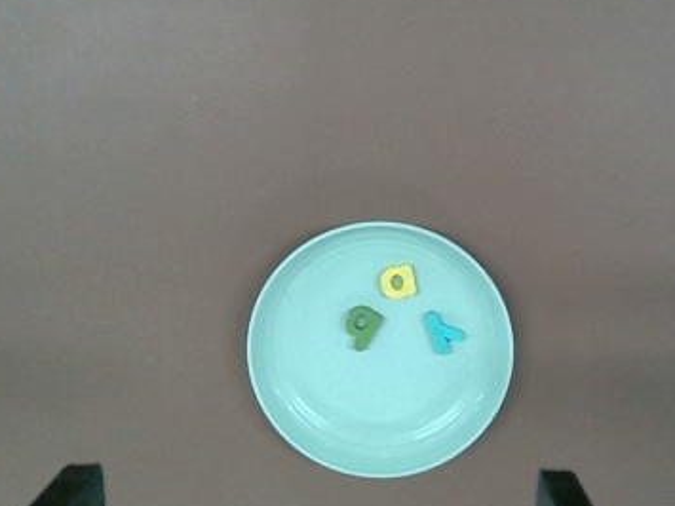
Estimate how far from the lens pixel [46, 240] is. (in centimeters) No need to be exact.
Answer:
58 centimeters.
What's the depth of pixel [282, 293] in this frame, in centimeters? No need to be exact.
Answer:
56 centimeters.
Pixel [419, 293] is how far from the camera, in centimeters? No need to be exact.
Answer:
56 centimeters.
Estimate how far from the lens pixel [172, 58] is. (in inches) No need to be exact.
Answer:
22 inches.
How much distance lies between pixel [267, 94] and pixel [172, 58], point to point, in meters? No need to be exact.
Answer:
0.08 meters.
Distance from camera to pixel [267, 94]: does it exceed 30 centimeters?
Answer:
Yes.
